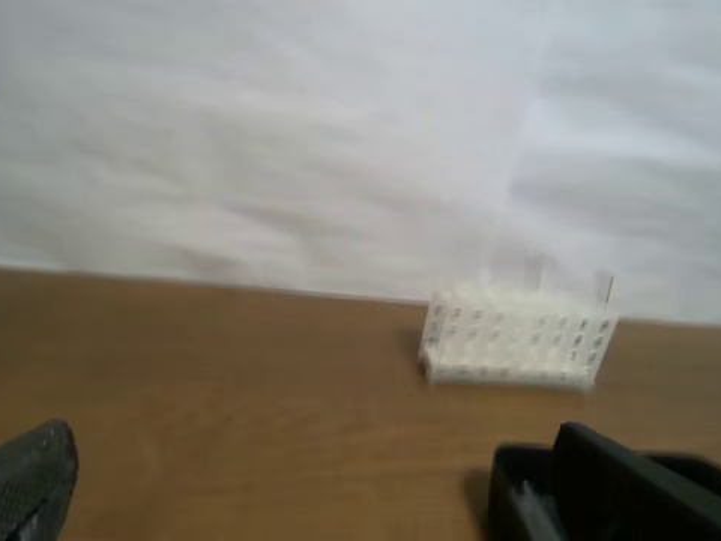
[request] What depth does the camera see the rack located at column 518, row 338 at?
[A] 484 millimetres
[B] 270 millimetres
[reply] [A] 484 millimetres
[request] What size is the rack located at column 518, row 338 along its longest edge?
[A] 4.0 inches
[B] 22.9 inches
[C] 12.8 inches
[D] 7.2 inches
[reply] [D] 7.2 inches
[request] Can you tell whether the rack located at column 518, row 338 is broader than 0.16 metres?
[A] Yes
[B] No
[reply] [B] No
